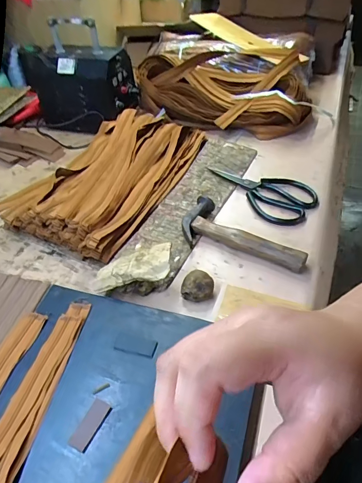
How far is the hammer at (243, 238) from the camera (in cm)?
55.8
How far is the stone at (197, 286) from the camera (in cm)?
49.5
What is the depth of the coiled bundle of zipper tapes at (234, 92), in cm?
81.2
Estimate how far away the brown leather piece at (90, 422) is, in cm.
37.5
